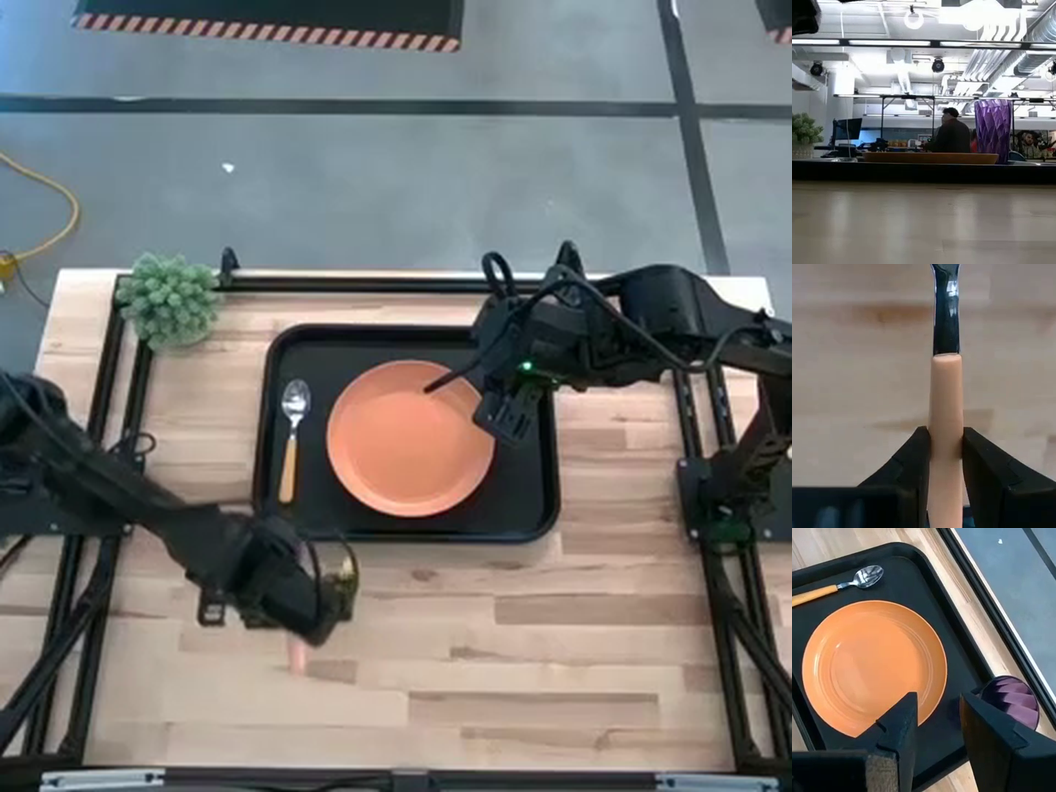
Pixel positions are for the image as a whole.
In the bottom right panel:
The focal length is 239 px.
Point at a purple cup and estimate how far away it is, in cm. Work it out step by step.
Location: (1011, 700)
Edges: (989, 682), (1039, 712)
Apparent size = sqrt((1039 - 989)^2 + (712 - 682)^2) = 58 px
True size: about 8.0 cm
Distance = focal length * true size / apparent size = 239 * 8.0 / 58 = 33.0 cm
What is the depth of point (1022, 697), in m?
0.331
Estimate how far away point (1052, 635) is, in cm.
161.3
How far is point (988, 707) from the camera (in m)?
0.086
